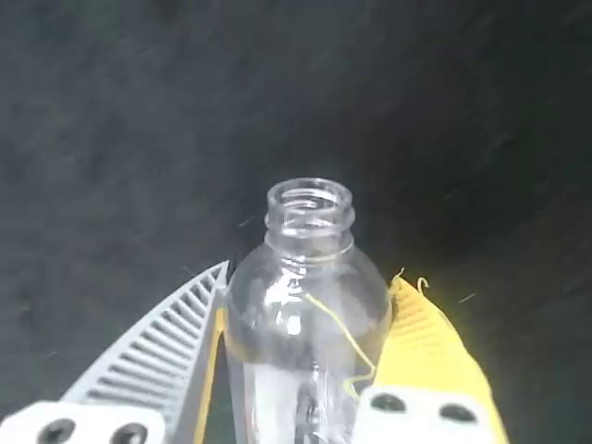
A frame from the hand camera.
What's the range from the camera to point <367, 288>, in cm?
11.2 cm
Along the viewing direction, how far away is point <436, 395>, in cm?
8.1 cm
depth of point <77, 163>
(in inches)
4.8 in
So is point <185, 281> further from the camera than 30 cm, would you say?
no
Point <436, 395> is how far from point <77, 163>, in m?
0.110 m
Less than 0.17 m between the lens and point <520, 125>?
yes
